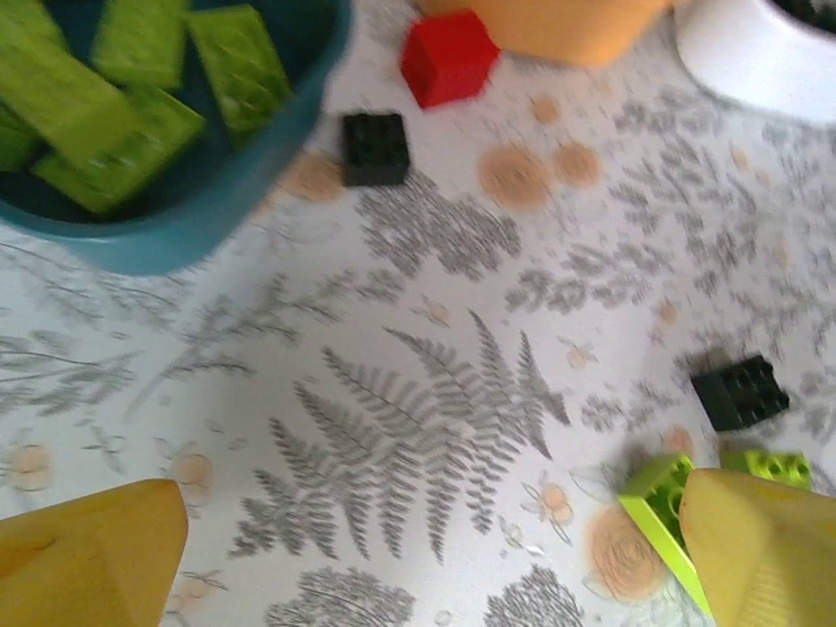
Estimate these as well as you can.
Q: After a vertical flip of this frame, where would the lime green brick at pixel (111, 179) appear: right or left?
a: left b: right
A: a
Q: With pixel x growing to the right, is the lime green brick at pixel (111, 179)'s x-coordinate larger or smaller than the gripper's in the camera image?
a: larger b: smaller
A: b
